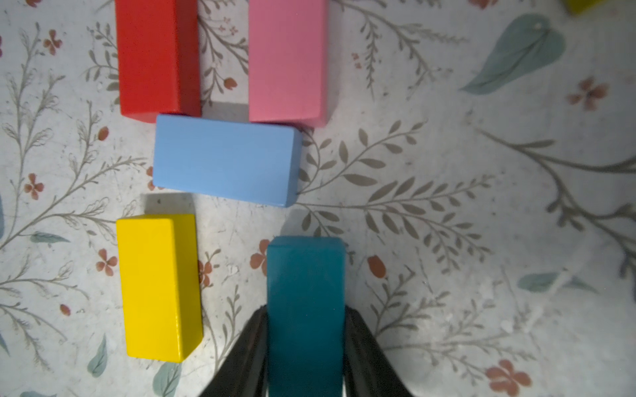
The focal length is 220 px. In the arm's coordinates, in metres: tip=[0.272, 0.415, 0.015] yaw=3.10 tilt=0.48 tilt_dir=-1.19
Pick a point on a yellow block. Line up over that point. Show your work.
Yellow block: pixel (159, 286)
Spot straight below the gripper: (309, 321)
Gap right in the image ≈ -0.066 m
Gap up in the image ≈ 0.012 m
Image right, in the arm's axes = (cos(yaw), sin(yaw)) = (cos(3.10), sin(3.10)) = (-0.999, 0.042)
Image up, in the arm's axes = (-sin(yaw), cos(yaw)) = (-0.042, -0.999)
Move = gap right × image right + gap up × image up = -0.066 × (-0.999, 0.042) + 0.012 × (-0.042, -0.999) = (0.065, -0.015) m
New position = tip + move = (0.272, 0.415) + (0.065, -0.015) = (0.337, 0.400) m
Distance to move = √(0.065² + (-0.015)²) = 0.067 m
Lined up to begin with (within 0.02 m)? 0.067 ≥ 0.02, so no
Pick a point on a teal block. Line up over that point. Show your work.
Teal block: pixel (304, 272)
Spot straight below the gripper: (309, 321)
Gap right in the image ≈ 0.000 m
Gap up in the image ≈ 0.024 m
Image right, in the arm's axes = (cos(yaw), sin(yaw)) = (cos(3.10), sin(3.10)) = (-0.999, 0.042)
Image up, in the arm's axes = (-sin(yaw), cos(yaw)) = (-0.042, -0.999)
Move = gap right × image right + gap up × image up = 0.000 × (-0.999, 0.042) + 0.024 × (-0.042, -0.999) = (-0.001, -0.024) m
New position = tip + move = (0.272, 0.415) + (-0.001, -0.024) = (0.271, 0.391) m
Distance to move = √((-0.001)² + (-0.024)²) = 0.024 m
Lined up to begin with (within 0.02 m)? 0.024 ≥ 0.02, so no
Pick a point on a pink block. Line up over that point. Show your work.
Pink block: pixel (287, 58)
Spot straight below the gripper: (309, 321)
Gap right in the image ≈ -0.007 m
Gap up in the image ≈ 0.098 m
Image right, in the arm's axes = (cos(yaw), sin(yaw)) = (cos(3.10), sin(3.10)) = (-0.999, 0.042)
Image up, in the arm's axes = (-sin(yaw), cos(yaw)) = (-0.042, -0.999)
Move = gap right × image right + gap up × image up = -0.007 × (-0.999, 0.042) + 0.098 × (-0.042, -0.999) = (0.003, -0.098) m
New position = tip + move = (0.272, 0.415) + (0.003, -0.098) = (0.275, 0.317) m
Distance to move = √(0.003² + (-0.098)²) = 0.098 m
Lined up to begin with (within 0.02 m)? 0.098 ≥ 0.02, so no
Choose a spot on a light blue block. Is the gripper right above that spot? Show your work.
Light blue block: pixel (223, 160)
Spot straight below the gripper: (309, 321)
Gap right in the image ≈ -0.033 m
Gap up in the image ≈ 0.064 m
Image right, in the arm's axes = (cos(yaw), sin(yaw)) = (cos(3.10), sin(3.10)) = (-0.999, 0.042)
Image up, in the arm's axes = (-sin(yaw), cos(yaw)) = (-0.042, -0.999)
Move = gap right × image right + gap up × image up = -0.033 × (-0.999, 0.042) + 0.064 × (-0.042, -0.999) = (0.030, -0.065) m
New position = tip + move = (0.272, 0.415) + (0.030, -0.065) = (0.302, 0.350) m
Distance to move = √(0.030² + (-0.065)²) = 0.072 m
Lined up (within 0.02 m)? 0.072 ≥ 0.02, so no
